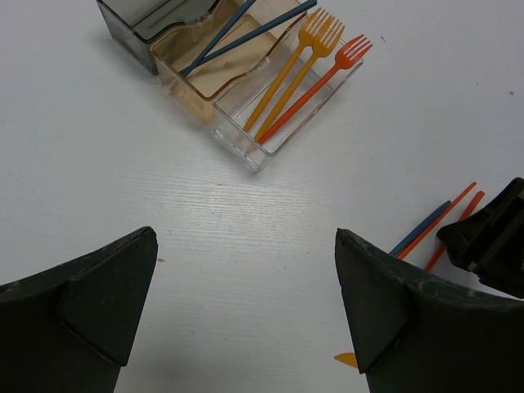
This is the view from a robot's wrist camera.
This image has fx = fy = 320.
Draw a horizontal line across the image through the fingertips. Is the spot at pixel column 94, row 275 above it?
no
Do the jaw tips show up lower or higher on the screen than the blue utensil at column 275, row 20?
lower
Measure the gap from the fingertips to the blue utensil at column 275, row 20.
~291 mm
